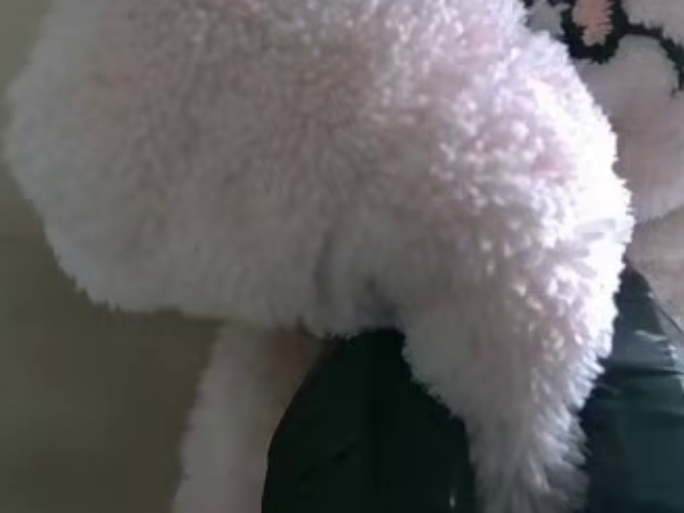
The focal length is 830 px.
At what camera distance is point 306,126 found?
0.212ft

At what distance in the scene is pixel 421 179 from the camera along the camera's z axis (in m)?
0.060

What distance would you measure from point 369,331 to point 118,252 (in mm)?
23

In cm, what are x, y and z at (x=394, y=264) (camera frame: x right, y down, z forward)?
(0.4, 0.1, 6.3)

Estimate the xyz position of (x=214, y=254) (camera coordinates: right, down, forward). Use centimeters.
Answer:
(-1.1, 0.0, 7.1)

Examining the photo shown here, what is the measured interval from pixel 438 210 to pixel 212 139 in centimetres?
2.0

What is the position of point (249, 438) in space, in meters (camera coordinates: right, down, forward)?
(-0.009, 0.018, 0.088)

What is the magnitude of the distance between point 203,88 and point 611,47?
3.8cm

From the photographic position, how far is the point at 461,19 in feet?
0.209

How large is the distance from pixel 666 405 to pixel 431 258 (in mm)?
20

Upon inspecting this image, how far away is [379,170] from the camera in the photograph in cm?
6.2

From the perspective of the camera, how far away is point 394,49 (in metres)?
0.062

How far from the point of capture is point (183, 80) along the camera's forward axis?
2.67 inches

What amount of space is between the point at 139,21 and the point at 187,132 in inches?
0.41

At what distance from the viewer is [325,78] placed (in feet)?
0.209

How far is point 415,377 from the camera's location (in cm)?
6.5

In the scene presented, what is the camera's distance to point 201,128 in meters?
0.068
